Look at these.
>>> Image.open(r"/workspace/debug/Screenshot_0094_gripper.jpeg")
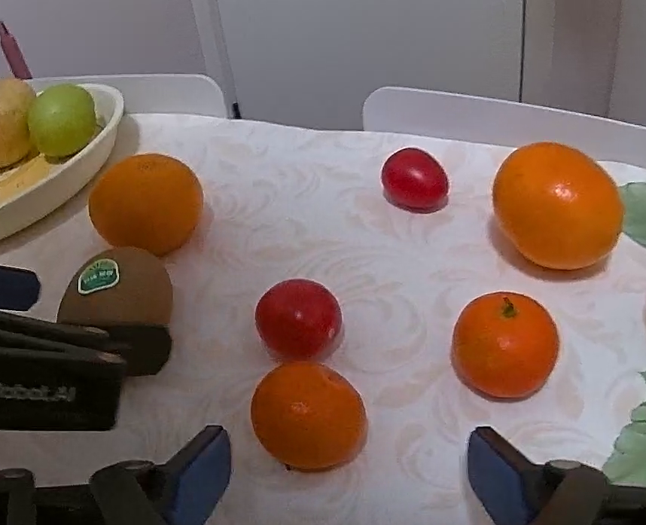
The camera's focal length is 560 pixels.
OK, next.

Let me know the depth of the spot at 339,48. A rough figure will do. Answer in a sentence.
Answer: The camera is separated from the spot at 339,48 by 125 cm.
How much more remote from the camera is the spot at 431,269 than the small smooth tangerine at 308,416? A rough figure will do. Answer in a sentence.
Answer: The front-to-back separation from the small smooth tangerine at 308,416 back to the spot at 431,269 is 8 cm.
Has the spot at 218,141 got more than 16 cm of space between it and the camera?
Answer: Yes.
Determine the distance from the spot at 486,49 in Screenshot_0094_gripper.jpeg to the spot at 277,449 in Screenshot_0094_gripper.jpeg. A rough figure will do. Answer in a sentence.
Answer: The spot at 277,449 in Screenshot_0094_gripper.jpeg lies at a distance from the spot at 486,49 in Screenshot_0094_gripper.jpeg of about 111 cm.
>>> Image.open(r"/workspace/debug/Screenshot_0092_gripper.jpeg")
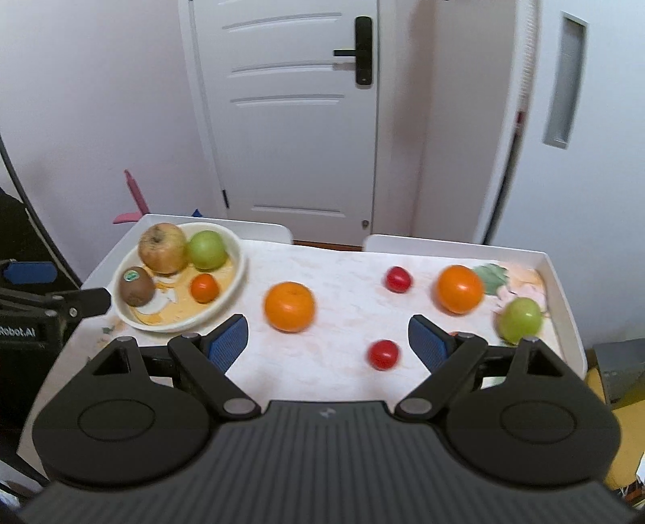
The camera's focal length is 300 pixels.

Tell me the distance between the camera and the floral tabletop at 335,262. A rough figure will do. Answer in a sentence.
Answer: The estimated depth of the floral tabletop at 335,262 from the camera is 40 cm.
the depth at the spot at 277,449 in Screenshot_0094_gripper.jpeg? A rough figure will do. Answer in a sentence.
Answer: The spot at 277,449 in Screenshot_0094_gripper.jpeg appears at a camera distance of 17 cm.
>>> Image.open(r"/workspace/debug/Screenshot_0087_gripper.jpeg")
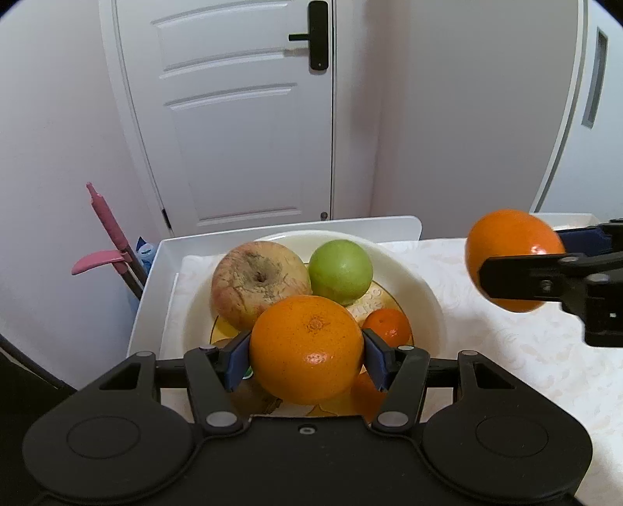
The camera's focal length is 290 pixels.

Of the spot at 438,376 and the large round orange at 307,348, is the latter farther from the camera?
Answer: Yes.
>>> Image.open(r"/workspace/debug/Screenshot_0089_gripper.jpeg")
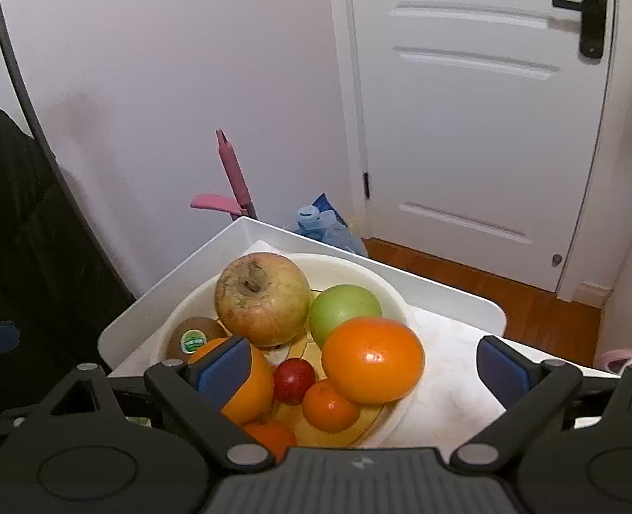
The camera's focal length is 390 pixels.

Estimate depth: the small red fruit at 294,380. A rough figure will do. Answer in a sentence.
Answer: In this image, the depth of the small red fruit at 294,380 is roughly 25 cm.
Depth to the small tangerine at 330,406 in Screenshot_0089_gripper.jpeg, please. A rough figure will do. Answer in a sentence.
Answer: The small tangerine at 330,406 in Screenshot_0089_gripper.jpeg sits 23 cm from the camera.
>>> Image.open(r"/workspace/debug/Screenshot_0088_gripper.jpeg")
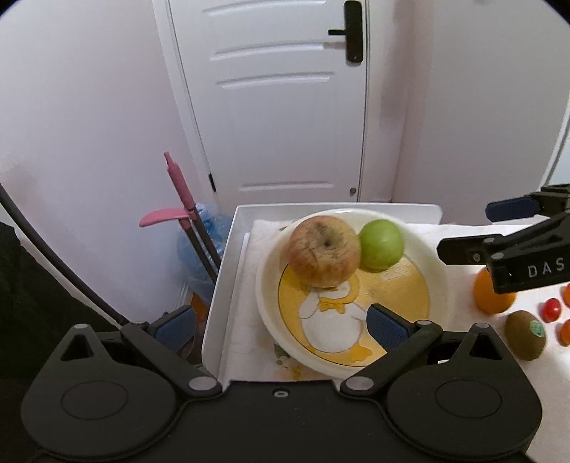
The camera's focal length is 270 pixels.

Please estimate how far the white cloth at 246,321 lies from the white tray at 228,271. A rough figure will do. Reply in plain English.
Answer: Straight-line distance, the white cloth at 246,321 to the white tray at 228,271: 5 cm.
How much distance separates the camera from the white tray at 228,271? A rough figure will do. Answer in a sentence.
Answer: In camera coordinates, the white tray at 228,271 has a depth of 27 cm.
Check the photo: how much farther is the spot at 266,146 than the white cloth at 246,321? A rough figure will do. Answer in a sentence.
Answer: The depth offset of the spot at 266,146 relative to the white cloth at 246,321 is 91 cm.
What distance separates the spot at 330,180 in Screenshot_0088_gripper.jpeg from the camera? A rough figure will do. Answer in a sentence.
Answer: The distance between the camera and the spot at 330,180 in Screenshot_0088_gripper.jpeg comes out to 128 cm.
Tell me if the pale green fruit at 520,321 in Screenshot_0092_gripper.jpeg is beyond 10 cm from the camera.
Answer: Yes.
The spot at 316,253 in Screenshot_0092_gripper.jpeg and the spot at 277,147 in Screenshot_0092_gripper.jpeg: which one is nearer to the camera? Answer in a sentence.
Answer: When the spot at 316,253 in Screenshot_0092_gripper.jpeg and the spot at 277,147 in Screenshot_0092_gripper.jpeg are compared by distance to the camera, the closer is the spot at 316,253 in Screenshot_0092_gripper.jpeg.
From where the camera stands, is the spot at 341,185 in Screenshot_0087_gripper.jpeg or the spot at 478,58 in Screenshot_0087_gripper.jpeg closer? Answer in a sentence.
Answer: Of the two, the spot at 341,185 in Screenshot_0087_gripper.jpeg and the spot at 478,58 in Screenshot_0087_gripper.jpeg, the one nearest the camera is the spot at 478,58 in Screenshot_0087_gripper.jpeg.
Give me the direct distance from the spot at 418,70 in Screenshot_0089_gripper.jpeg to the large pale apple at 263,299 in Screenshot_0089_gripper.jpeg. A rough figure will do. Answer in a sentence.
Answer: The direct distance between the spot at 418,70 in Screenshot_0089_gripper.jpeg and the large pale apple at 263,299 in Screenshot_0089_gripper.jpeg works out to 100 cm.
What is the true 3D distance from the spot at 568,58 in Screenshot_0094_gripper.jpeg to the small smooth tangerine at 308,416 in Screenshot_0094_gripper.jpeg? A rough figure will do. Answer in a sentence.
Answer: A string stretched from the spot at 568,58 in Screenshot_0094_gripper.jpeg to the small smooth tangerine at 308,416 in Screenshot_0094_gripper.jpeg would measure 110 cm.
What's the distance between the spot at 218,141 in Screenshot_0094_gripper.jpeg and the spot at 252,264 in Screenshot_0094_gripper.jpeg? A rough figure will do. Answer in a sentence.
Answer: The Euclidean distance from the spot at 218,141 in Screenshot_0094_gripper.jpeg to the spot at 252,264 in Screenshot_0094_gripper.jpeg measures 13 cm.
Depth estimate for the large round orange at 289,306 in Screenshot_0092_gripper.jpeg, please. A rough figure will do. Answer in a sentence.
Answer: The camera is separated from the large round orange at 289,306 in Screenshot_0092_gripper.jpeg by 31 cm.
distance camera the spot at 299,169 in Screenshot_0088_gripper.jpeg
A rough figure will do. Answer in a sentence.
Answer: The image puts the spot at 299,169 in Screenshot_0088_gripper.jpeg at a depth of 125 cm.
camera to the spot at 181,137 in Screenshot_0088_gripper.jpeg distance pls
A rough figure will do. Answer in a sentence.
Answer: From the lens, the spot at 181,137 in Screenshot_0088_gripper.jpeg is about 106 cm away.
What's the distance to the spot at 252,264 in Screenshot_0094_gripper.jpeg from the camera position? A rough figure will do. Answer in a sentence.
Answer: The spot at 252,264 in Screenshot_0094_gripper.jpeg is at a depth of 26 cm.
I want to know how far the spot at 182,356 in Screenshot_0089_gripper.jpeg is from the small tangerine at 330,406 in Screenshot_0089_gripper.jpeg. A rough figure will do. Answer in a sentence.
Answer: Between the spot at 182,356 in Screenshot_0089_gripper.jpeg and the small tangerine at 330,406 in Screenshot_0089_gripper.jpeg, the distance is 11 cm.
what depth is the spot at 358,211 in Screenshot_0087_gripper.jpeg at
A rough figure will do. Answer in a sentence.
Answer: Looking through the camera, the spot at 358,211 in Screenshot_0087_gripper.jpeg is about 134 cm away.
